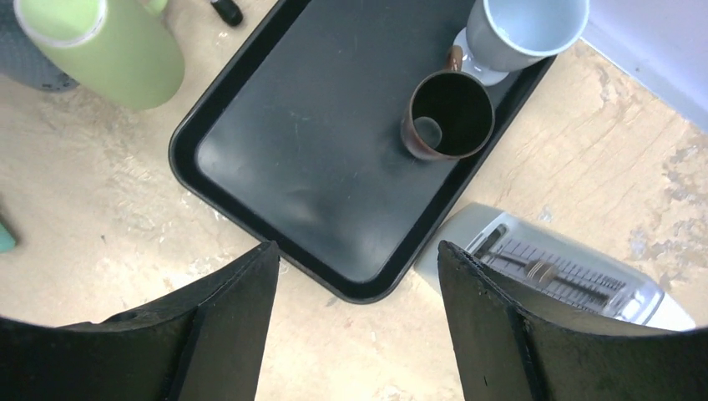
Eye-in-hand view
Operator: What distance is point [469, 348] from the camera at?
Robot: 10.9 cm
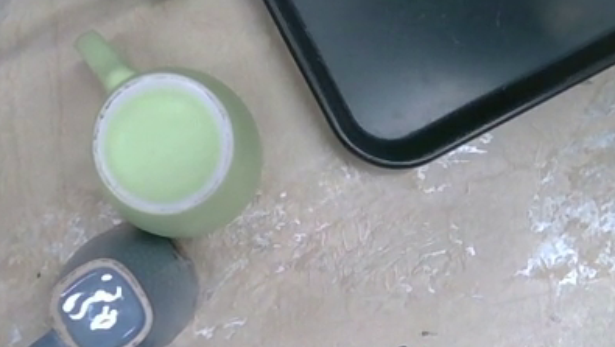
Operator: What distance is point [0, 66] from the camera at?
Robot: 36.4 cm
